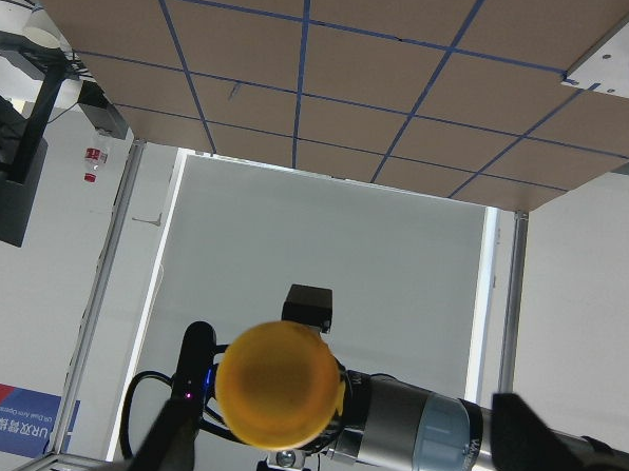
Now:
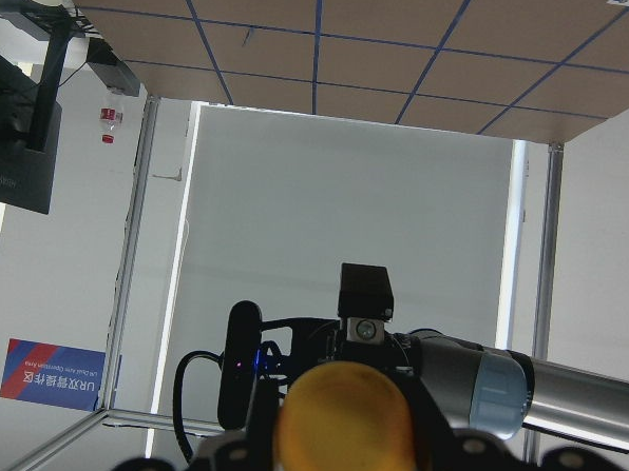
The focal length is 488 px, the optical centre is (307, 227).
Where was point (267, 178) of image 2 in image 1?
[245, 228]
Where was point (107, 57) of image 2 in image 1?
[98, 100]
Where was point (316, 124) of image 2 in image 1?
[296, 181]
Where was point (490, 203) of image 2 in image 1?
[461, 267]
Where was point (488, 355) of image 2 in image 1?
[434, 396]
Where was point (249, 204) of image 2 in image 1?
[226, 253]
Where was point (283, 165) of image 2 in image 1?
[262, 217]
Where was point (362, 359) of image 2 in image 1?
moved
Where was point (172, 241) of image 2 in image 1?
[145, 285]
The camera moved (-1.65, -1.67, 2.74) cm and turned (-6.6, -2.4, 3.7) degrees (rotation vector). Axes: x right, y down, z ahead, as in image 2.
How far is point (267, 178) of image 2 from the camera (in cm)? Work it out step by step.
Same point in image 1: (245, 228)
Lens distortion: small
With the camera's turn undone = (245, 228) rotated by (6.6, 2.4, -3.7) degrees = (264, 175)
Parallax in x = 264 - 267 = -3 px, too small to triangulate
Estimated depth ≈ 242.3 cm
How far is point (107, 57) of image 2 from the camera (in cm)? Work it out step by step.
Same point in image 1: (98, 100)
Lens distortion: small
With the camera's turn undone = (98, 100) rotated by (6.6, 2.4, -3.7) degrees = (105, 54)
Parallax in y = 54 - 57 = -3 px, too small to triangulate
Estimated depth ≈ 126.5 cm
